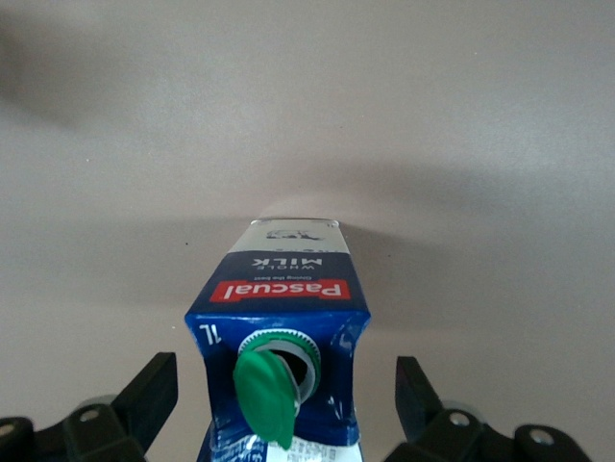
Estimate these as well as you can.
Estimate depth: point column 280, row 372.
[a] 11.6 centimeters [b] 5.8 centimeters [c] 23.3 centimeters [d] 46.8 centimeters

[a] 11.6 centimeters

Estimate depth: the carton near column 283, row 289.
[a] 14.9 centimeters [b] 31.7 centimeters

[a] 14.9 centimeters

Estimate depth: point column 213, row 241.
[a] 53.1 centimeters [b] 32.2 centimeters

[b] 32.2 centimeters

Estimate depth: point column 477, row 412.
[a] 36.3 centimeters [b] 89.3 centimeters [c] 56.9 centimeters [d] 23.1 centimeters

[a] 36.3 centimeters

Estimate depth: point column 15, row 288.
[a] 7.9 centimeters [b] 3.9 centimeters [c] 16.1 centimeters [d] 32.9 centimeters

[d] 32.9 centimeters

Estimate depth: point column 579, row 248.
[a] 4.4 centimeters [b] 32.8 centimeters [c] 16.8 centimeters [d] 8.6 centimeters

[b] 32.8 centimeters

